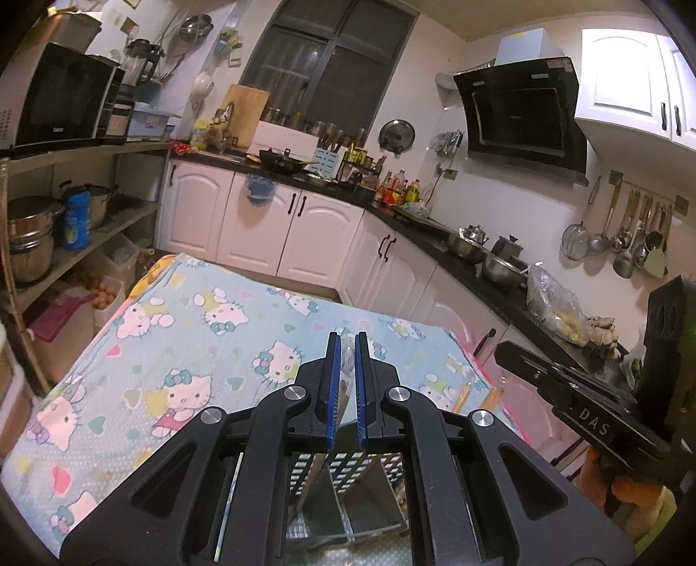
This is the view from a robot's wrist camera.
From the camera, how far is the table near column 130, row 383 (cm)? 23.8 cm
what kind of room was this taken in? It's a home kitchen with white cabinets and a dark countertop.
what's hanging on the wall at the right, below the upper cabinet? A row of kitchen utensils, including ladles, a strainer and spatulas.
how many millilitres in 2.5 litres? There are 2,500 millilitres in 2.5 litres.
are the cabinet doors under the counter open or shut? Shut
